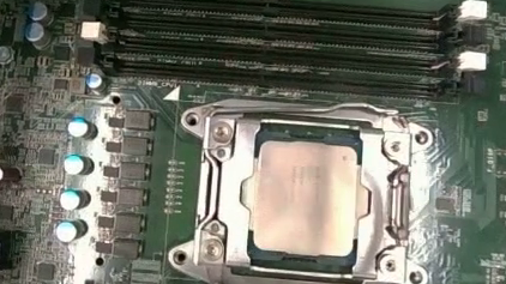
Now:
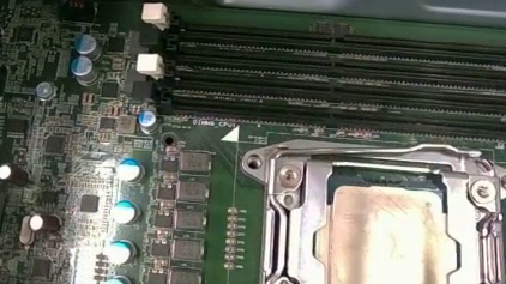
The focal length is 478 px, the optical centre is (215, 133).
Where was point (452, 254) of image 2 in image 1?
[364, 201]
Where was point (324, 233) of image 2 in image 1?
[250, 182]
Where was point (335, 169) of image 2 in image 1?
[263, 126]
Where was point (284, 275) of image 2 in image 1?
[215, 218]
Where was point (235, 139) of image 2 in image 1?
[176, 98]
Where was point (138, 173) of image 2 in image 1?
[87, 130]
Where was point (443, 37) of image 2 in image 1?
[372, 1]
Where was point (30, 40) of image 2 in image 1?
out of view
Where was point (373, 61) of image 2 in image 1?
[305, 25]
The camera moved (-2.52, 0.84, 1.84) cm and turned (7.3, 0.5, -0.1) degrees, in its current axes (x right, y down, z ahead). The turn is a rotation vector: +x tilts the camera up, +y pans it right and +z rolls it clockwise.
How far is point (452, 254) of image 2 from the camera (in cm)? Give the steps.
Same point in image 1: (364, 201)
Lens distortion: small
Corrected for the turn = (364, 201) rotated by (-7.3, -0.5, 0.1) degrees = (363, 265)
Disparity in x = 363 − 452 = -89 px
Pixels from centre = 363 − 215 = 148 px
Depth = (focal length × move right − pixels from centre × move ahead) / disparity = (478 × (-2.52) − 148 × 1.84) / (-89) = (-1204.56 − 272.32) / (-89) = -1476.88 / (-89) = 16.6 cm
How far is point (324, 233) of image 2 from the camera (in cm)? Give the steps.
Same point in image 1: (250, 182)
Lens distortion: small
Corrected for the turn = (250, 182) rotated by (-7.3, -0.5, 0.1) degrees = (246, 245)
Disparity in x = 246 − 324 = -78 px
Pixels from centre = 246 − 215 = 31 px
Depth = (focal length × move right − pixels from centre × move ahead) / disparity = (478 × (-2.52) − 31 × 1.84) / (-78) = (-1204.56 − 57.04) / (-78) = -1261.6 / (-78) = 16.2 cm
